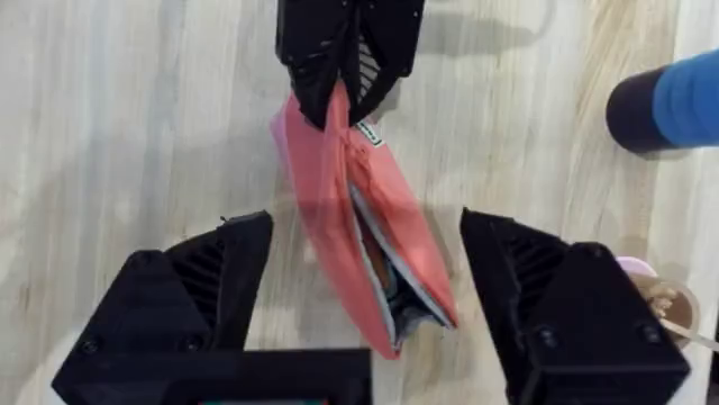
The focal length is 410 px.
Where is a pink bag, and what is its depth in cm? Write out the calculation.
Position in the image: (363, 219)
Edges: (311, 124), (417, 324)
Size in pixels = √((417 - 311)² + (324 - 124)²) = 226 px
Physical size ≈ 18.2 cm
Depth = focal length × physical size / size in pixels = 410 × 18.2 / 226 = 33.0 cm
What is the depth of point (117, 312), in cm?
12.0
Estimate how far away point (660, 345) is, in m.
0.10
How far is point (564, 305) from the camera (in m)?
0.12
